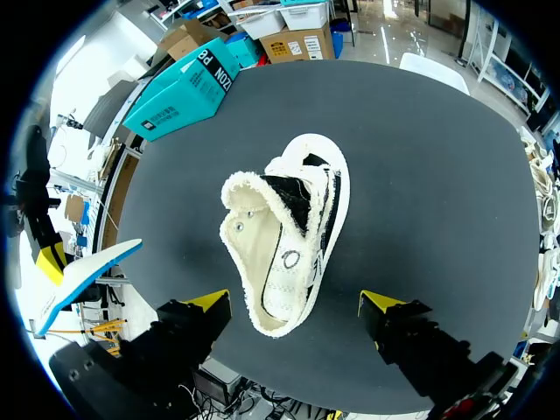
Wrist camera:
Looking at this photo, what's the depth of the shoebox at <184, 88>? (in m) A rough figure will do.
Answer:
0.27 m.
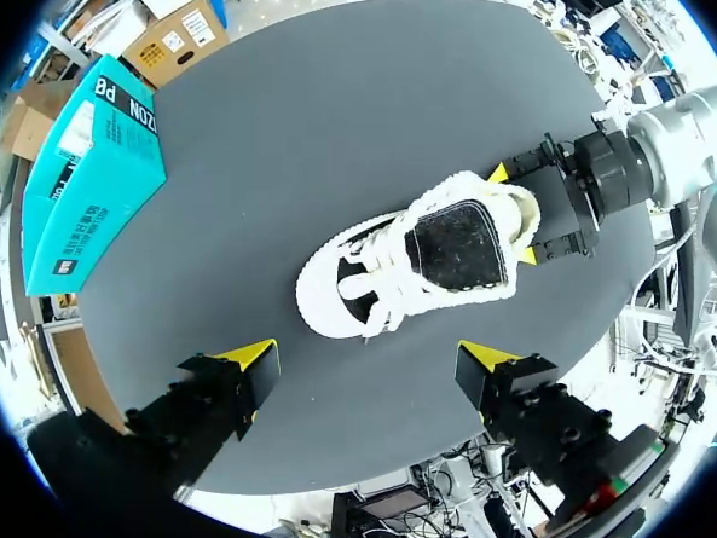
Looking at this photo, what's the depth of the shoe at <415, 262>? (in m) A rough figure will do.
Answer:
0.18 m.
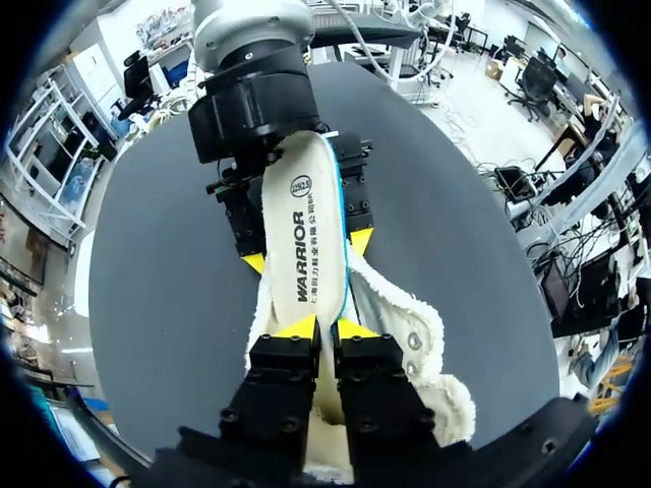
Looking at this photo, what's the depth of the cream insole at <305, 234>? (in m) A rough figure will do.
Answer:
0.12 m.
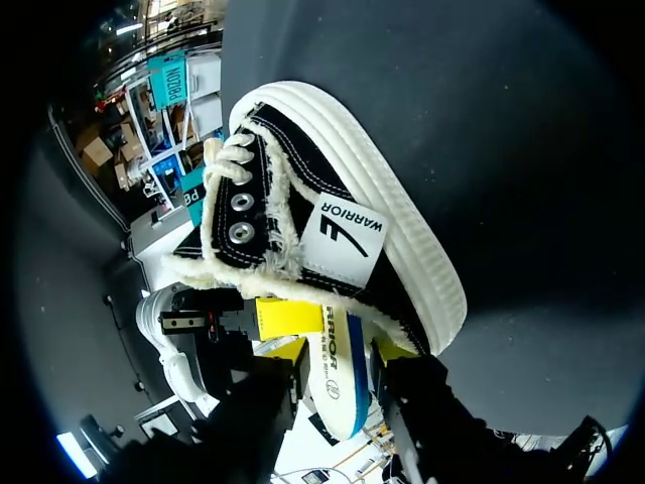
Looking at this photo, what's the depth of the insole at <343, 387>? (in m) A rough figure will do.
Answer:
0.10 m.
